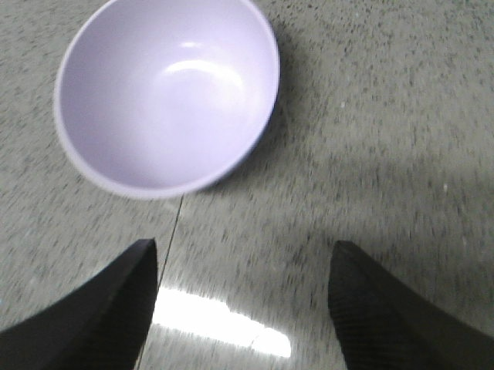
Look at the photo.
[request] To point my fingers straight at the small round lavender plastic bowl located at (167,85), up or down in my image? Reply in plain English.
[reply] Nudge it up.
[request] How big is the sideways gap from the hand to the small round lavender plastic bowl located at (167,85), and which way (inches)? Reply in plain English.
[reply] 2.2 in left, approximately.
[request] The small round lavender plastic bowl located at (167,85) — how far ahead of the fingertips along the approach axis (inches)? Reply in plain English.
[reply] About 7.0 in, forward only.
